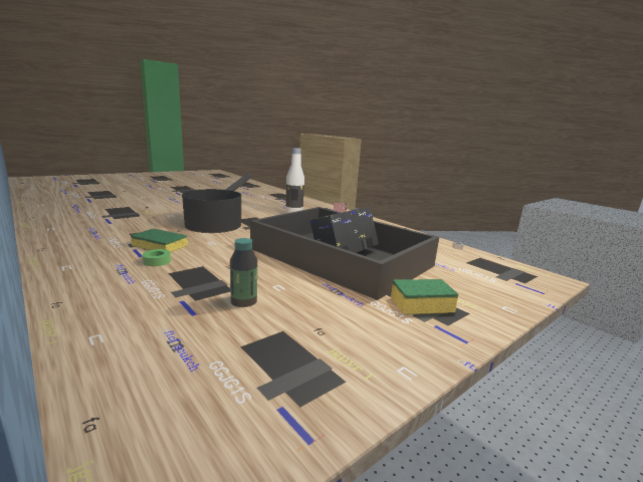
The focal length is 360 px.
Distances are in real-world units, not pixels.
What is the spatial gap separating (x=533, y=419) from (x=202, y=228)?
1514 millimetres

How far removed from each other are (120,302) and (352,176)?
2.434 meters

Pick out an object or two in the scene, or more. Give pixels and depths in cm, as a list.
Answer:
- box (347,230): 84.9 cm
- bottle (243,274): 61.9 cm
- pot (213,210): 100.7 cm
- sponge (159,240): 86.1 cm

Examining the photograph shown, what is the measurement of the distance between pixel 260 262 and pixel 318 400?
1.476 feet

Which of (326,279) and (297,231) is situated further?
(297,231)

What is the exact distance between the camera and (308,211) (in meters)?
1.045

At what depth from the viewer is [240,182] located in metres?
1.230

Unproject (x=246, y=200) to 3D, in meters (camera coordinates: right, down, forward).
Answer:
(-0.301, -0.163, 1.460)

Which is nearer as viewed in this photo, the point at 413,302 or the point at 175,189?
the point at 413,302

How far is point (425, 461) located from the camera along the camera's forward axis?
1.279m

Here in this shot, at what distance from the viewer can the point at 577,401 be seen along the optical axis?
1618 millimetres

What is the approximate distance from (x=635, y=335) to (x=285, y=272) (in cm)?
235.3

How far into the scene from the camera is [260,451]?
1.199 feet

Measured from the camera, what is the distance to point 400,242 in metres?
0.922

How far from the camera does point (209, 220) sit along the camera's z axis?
1.014 m

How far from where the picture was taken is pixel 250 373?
0.476m

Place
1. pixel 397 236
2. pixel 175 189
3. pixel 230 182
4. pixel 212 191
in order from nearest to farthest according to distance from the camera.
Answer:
pixel 397 236 < pixel 212 191 < pixel 175 189 < pixel 230 182

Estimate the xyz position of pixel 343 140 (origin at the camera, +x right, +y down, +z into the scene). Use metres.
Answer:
(0.164, -0.767, 2.762)
